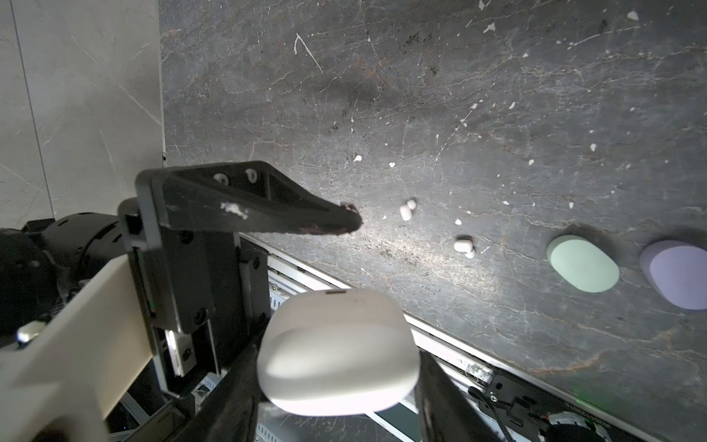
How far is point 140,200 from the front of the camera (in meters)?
0.099

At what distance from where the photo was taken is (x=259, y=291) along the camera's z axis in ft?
0.498

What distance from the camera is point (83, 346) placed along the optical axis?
0.088 metres

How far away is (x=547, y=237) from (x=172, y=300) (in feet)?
1.175

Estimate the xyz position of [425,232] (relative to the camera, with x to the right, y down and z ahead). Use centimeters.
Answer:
(12.1, 1.4, 34.5)

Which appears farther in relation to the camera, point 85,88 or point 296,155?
point 85,88

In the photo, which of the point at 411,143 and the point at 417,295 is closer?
the point at 411,143

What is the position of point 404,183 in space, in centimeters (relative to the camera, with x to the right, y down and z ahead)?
(9.2, -5.0, 34.3)

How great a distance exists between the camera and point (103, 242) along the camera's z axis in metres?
0.145

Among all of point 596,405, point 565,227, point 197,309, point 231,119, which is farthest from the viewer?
point 231,119

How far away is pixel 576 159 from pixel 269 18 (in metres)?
0.445

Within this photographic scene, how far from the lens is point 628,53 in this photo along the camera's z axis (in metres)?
0.227

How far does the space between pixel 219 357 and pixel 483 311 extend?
330 mm

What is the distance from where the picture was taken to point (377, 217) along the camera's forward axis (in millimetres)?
372

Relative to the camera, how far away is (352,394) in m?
0.088

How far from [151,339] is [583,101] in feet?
1.296

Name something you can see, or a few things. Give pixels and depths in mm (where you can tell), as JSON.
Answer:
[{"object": "mint green case", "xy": [582, 264], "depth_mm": 254}, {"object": "lilac case", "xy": [676, 277]}, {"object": "white charging case", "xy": [336, 345], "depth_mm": 87}]

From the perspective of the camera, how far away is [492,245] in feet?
1.018
